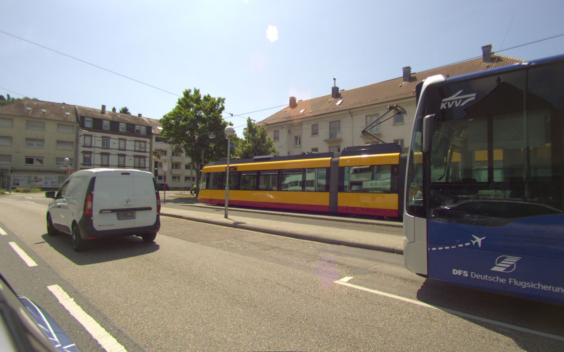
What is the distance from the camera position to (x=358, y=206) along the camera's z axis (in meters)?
13.6

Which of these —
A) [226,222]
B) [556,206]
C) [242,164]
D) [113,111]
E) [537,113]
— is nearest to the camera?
[556,206]

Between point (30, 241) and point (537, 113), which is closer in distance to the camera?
point (537, 113)

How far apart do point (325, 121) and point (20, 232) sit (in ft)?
101

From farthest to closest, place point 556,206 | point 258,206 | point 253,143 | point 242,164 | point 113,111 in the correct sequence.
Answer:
point 113,111, point 253,143, point 242,164, point 258,206, point 556,206

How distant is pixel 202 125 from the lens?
2967 cm

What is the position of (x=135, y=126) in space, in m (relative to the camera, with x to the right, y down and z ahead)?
(-29.72, -9.98, 61.49)

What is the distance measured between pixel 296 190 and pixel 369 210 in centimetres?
434

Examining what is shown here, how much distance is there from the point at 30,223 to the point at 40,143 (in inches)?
2061

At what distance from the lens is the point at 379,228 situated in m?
10.7

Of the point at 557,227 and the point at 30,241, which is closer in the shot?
the point at 557,227

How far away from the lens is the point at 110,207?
5.83 meters

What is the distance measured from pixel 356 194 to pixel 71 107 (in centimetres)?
6439

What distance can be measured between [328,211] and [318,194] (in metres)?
0.99

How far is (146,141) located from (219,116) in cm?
3711

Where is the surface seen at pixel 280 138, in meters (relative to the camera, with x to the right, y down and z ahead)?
(0.35, -4.86, 39.89)

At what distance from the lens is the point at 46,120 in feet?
169

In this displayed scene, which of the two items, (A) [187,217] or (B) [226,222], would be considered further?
(A) [187,217]

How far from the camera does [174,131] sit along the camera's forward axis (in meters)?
28.8

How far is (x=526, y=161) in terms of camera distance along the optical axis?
3.49m

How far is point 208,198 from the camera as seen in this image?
21538 mm

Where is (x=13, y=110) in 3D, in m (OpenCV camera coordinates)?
(-45.54, -10.91, 50.54)

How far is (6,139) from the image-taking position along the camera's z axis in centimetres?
4860
